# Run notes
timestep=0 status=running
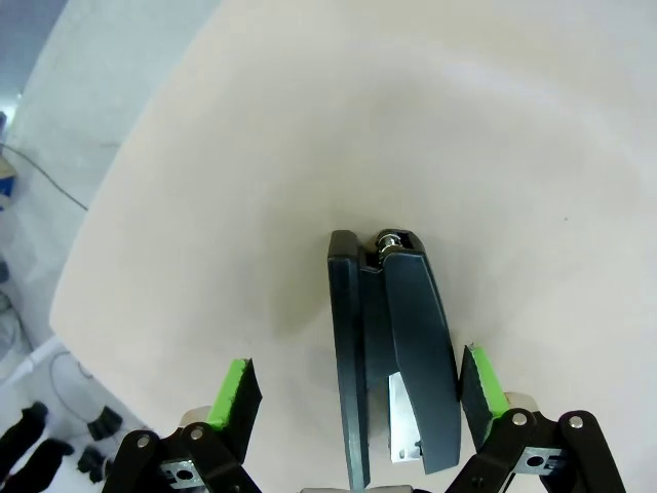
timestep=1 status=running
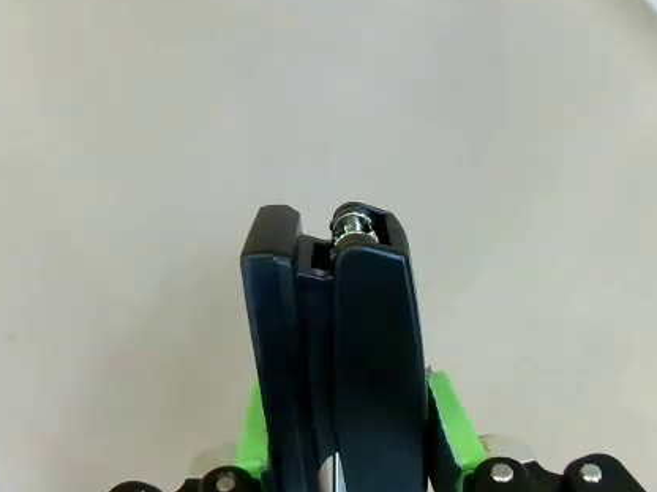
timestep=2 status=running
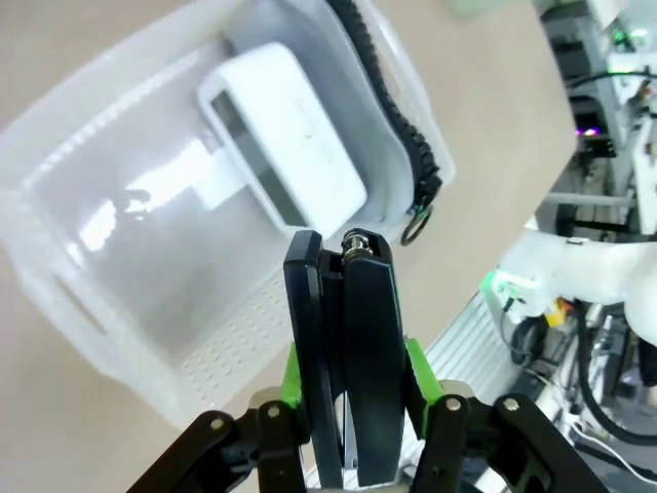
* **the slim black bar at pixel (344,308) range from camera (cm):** 11.1
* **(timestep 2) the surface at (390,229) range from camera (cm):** 27.3
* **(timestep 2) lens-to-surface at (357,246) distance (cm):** 11.5
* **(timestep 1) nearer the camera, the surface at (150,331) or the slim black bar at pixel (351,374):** slim black bar at pixel (351,374)
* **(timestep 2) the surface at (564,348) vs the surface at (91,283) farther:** surface at (564,348)
